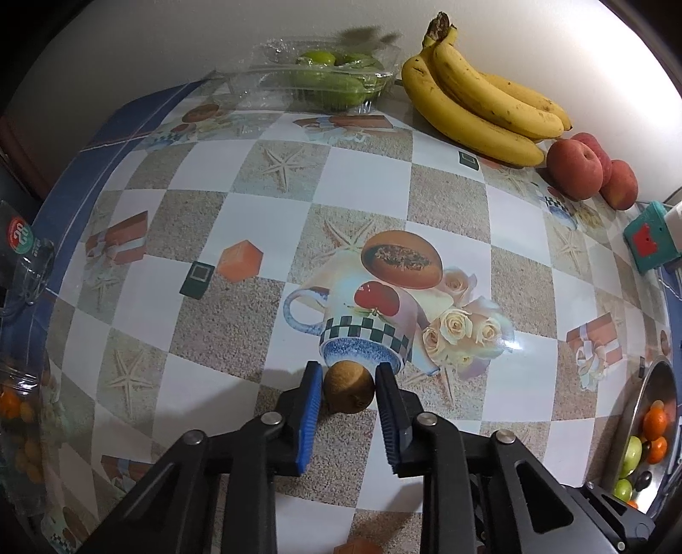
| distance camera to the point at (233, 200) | 169 millimeters |
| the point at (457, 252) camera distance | 164 millimeters |
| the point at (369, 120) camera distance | 210 millimeters |
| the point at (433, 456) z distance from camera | 61 millimeters |
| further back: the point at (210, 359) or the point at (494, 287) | the point at (494, 287) |
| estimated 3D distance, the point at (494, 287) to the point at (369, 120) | 190 millimeters |
